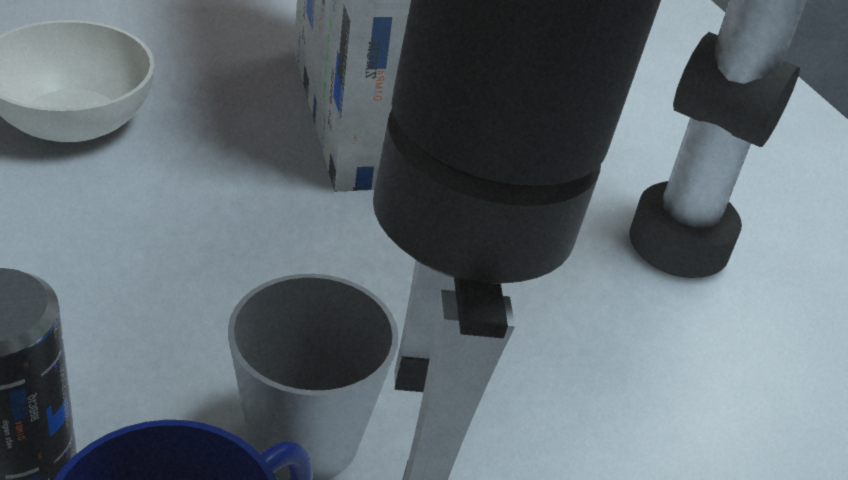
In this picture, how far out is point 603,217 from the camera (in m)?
0.77

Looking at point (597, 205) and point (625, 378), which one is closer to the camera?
point (625, 378)

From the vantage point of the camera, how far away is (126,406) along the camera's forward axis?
1.914ft

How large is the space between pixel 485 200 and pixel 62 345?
24.8cm

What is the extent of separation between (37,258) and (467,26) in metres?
0.47

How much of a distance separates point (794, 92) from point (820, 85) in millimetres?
886

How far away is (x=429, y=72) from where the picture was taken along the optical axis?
28.4cm

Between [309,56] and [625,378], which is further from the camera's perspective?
[309,56]

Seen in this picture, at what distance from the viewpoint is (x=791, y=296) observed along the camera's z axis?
72.6 centimetres

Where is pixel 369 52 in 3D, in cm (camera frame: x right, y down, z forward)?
(-3.4, -11.8, 68.1)

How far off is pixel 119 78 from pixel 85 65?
2.9 centimetres

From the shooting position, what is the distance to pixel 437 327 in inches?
12.84

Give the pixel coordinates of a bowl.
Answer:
(72, 79)

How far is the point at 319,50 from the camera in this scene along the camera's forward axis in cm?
77.0

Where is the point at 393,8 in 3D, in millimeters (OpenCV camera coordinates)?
(-19, -142, 664)

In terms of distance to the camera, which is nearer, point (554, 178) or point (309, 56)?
point (554, 178)

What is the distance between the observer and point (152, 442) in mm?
441

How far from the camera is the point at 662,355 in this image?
66.7cm
